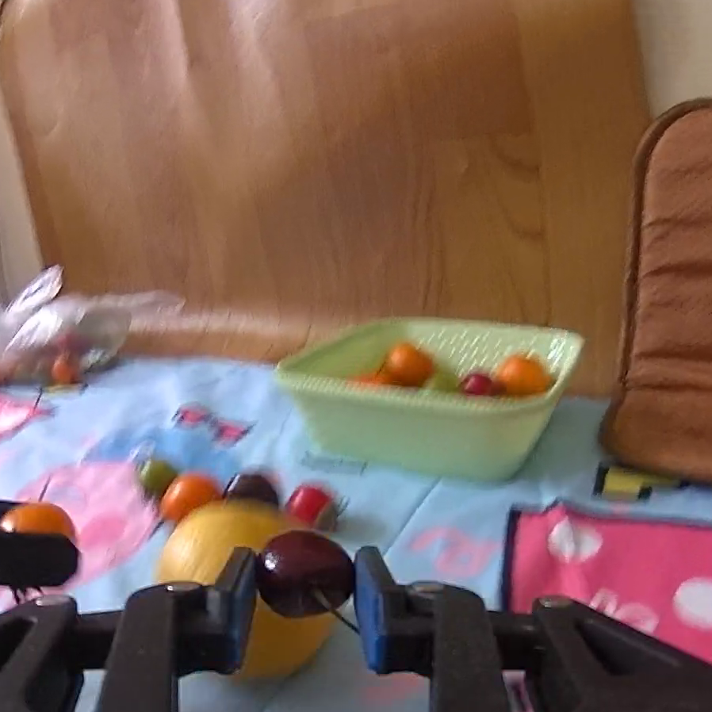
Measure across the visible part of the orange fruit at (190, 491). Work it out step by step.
Real size ≈ 3.2 cm
Endpoints: (159, 510), (213, 479)
Size in the image = √((213 - 159)² + (510 - 479)²) = 62 px
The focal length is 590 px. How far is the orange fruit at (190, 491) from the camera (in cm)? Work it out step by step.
Distance = focal length × real size / size in the image = 590 × 3.2 / 62 = 30.5 cm
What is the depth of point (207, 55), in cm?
49.4
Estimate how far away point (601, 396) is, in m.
0.426
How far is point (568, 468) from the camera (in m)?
0.317
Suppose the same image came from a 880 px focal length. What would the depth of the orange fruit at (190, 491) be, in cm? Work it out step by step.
Distance = focal length × real size / size in the image = 880 × 3.2 / 62 = 45.4 cm
